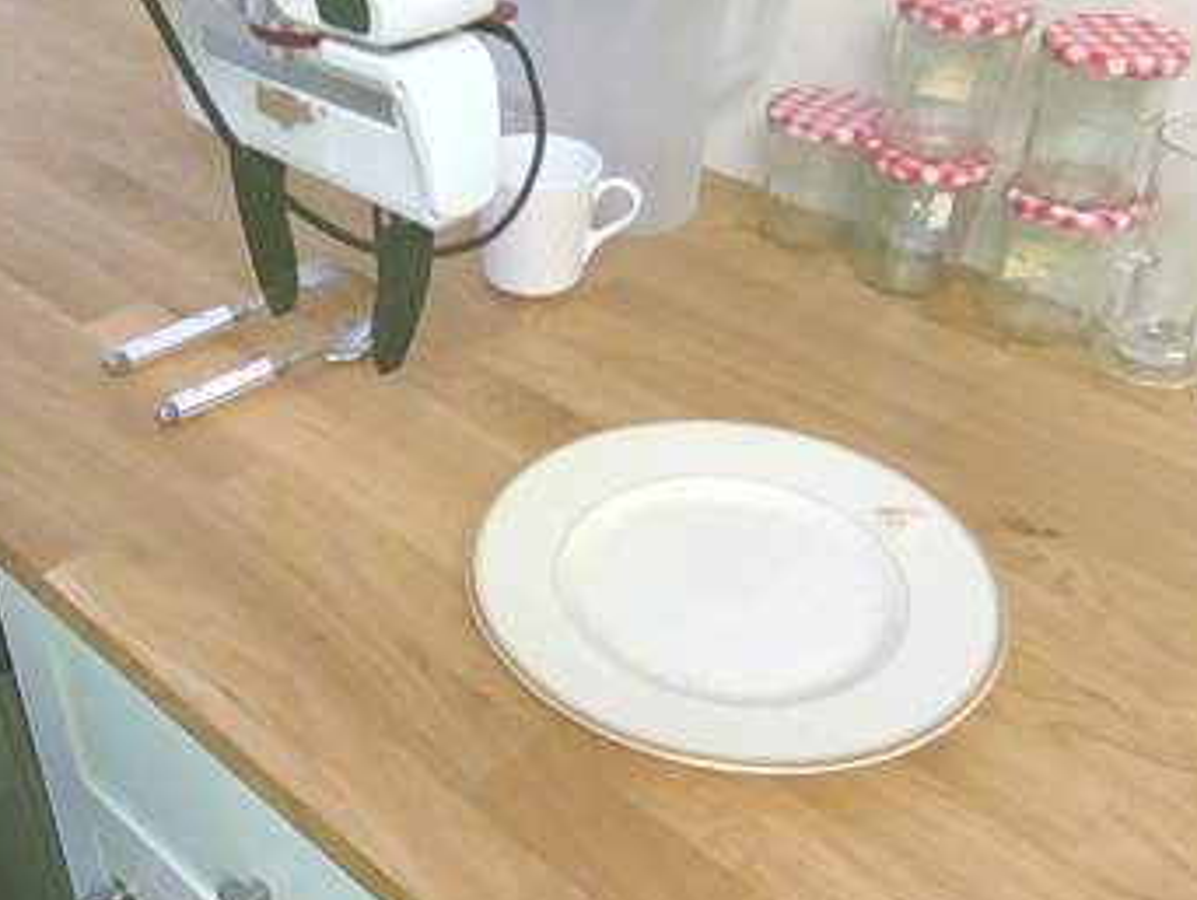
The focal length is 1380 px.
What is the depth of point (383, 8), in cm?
53.9
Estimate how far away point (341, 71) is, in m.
0.60
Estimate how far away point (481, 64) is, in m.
0.57
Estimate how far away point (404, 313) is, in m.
0.67
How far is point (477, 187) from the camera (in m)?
0.59
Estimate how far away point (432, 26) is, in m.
0.55
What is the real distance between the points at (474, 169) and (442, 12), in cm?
6.5
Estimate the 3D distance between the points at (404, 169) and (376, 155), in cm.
1.8
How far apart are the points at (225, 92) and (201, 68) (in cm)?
2.0
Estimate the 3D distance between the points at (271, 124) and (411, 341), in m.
0.12
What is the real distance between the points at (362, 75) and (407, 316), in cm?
12.2
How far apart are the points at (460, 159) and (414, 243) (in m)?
0.07
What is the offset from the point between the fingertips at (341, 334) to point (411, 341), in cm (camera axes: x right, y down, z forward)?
3.8, 0.8, -3.4
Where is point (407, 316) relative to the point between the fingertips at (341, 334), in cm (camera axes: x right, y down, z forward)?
3.6, -0.2, -4.8
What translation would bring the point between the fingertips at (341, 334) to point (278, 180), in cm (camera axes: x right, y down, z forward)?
-3.0, -7.5, -2.2
